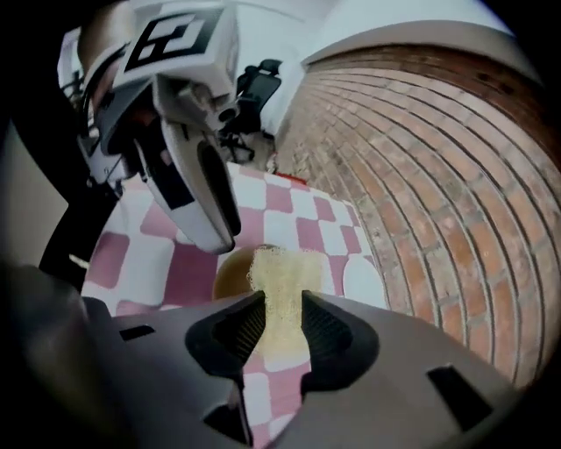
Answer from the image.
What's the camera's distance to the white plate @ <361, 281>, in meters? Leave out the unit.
0.274
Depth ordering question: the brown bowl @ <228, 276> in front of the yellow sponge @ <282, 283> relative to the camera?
Nope
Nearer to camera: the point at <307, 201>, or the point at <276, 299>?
point at <276, 299>
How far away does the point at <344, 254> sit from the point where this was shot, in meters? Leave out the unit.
0.299
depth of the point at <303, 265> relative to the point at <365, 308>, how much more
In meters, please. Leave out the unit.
0.061
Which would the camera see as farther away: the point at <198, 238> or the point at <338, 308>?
point at <198, 238>
